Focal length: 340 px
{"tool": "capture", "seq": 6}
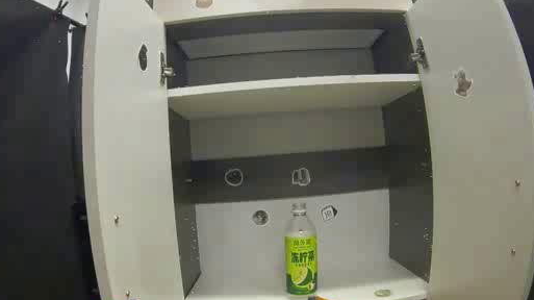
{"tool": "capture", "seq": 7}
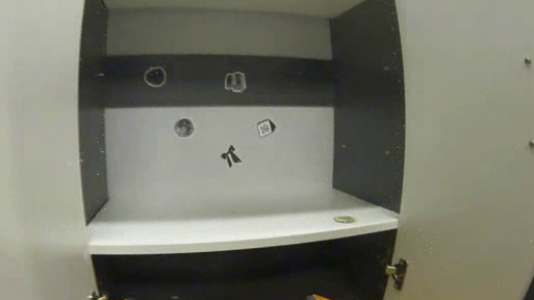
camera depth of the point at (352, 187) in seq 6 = 785 millimetres.
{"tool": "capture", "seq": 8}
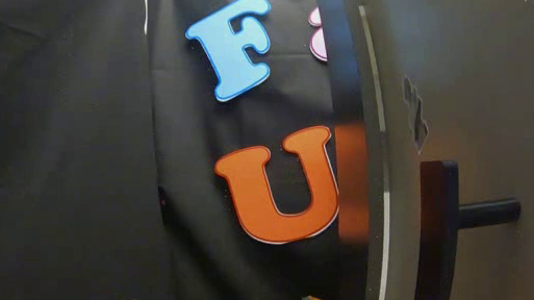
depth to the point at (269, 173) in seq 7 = 689 millimetres.
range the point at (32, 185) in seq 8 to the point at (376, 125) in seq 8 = 571 millimetres.
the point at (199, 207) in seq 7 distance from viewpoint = 562 millimetres.
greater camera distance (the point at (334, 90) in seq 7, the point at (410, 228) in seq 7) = The point at (334, 90) in seq 7.
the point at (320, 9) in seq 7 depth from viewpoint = 623 millimetres.
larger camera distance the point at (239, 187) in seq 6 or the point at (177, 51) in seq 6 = The point at (239, 187) in seq 6.
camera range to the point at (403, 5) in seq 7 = 440 millimetres.
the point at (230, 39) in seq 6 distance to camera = 681 millimetres.
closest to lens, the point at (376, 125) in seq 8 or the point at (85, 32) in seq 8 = The point at (376, 125) in seq 8.
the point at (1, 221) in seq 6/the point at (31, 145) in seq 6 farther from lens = The point at (31, 145) in seq 6.
